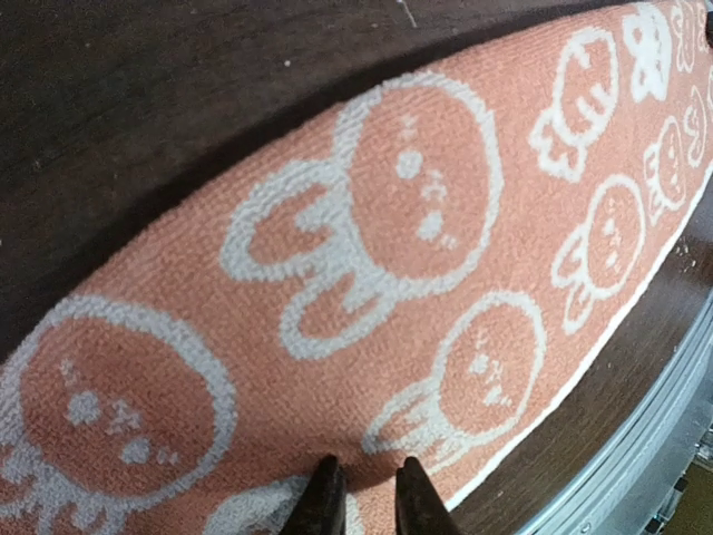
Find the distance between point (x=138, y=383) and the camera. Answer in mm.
63 mm
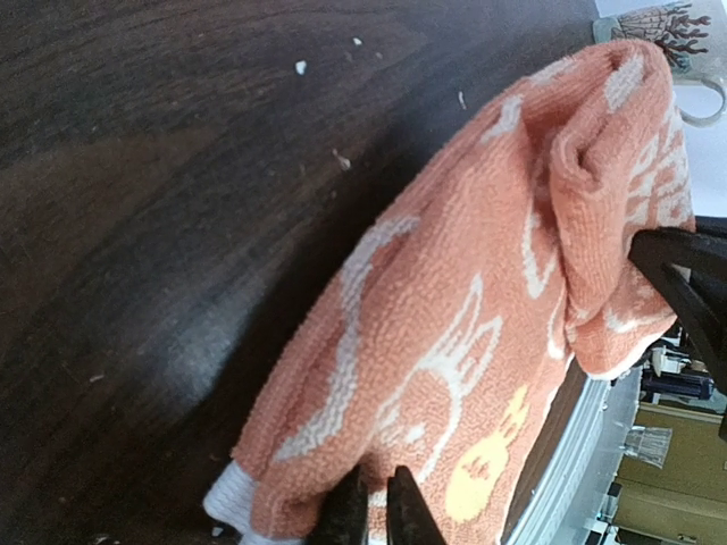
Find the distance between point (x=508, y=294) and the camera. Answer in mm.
110 mm
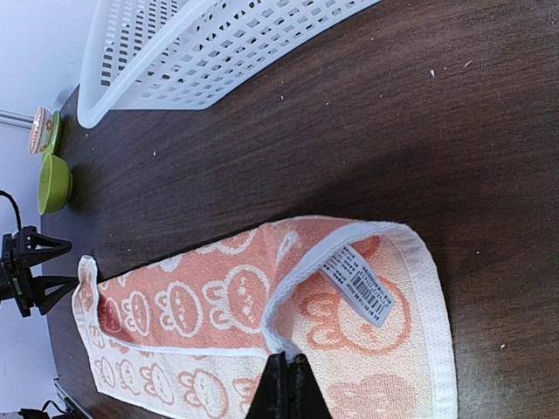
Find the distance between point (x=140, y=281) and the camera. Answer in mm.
270 mm
